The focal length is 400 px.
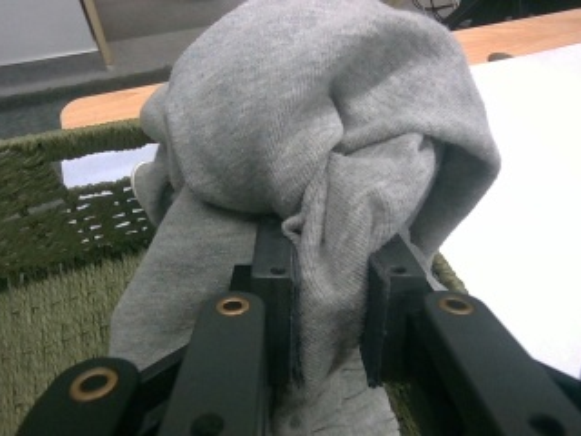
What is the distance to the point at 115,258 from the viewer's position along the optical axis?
28.7 centimetres

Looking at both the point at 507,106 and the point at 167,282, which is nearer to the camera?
the point at 167,282

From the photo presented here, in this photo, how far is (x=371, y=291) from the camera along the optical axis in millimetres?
83

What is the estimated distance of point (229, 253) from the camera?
97 mm

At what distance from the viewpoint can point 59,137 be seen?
202 millimetres

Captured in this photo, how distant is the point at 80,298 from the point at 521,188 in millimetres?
390

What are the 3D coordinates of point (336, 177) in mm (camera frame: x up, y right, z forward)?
(9, 10, 87)

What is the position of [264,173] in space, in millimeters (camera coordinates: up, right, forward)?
(10, -6, 88)

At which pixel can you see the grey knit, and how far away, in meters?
[329, 173], 0.089 meters

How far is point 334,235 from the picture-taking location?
0.086m

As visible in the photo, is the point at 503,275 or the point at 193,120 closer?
the point at 193,120

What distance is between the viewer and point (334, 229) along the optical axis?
0.086 m

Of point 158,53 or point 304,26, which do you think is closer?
point 304,26

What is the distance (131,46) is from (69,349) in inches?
58.43

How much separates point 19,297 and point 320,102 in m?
0.273

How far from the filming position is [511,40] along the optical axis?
554 mm

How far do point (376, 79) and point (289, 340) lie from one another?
6.0cm

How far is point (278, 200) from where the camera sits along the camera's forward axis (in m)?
0.090
